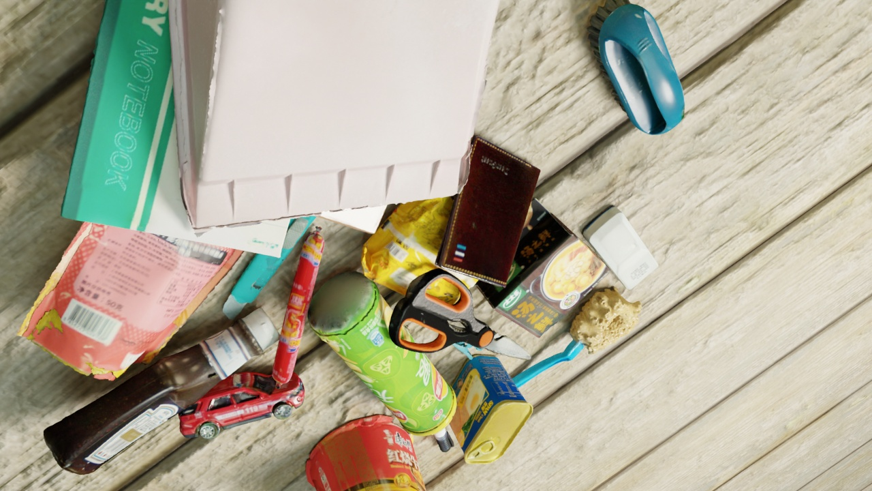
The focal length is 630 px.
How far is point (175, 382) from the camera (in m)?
0.524
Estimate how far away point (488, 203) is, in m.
0.567
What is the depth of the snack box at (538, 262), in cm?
67.3
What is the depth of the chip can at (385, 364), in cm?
63.9
